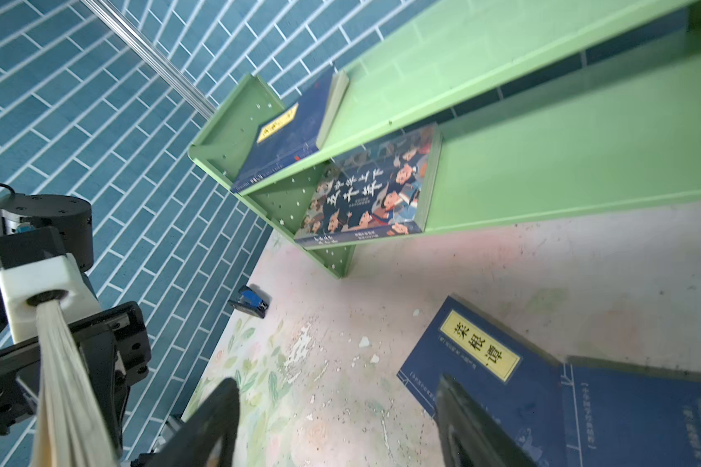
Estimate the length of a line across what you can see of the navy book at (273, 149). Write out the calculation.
Real size ≈ 20.2 cm
Edges: (234, 182), (344, 92)
Apparent size = √((344 - 234)² + (182 - 92)²) = 142 px
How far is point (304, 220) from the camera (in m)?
0.51
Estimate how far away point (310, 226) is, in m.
0.49
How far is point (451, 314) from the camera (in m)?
0.39
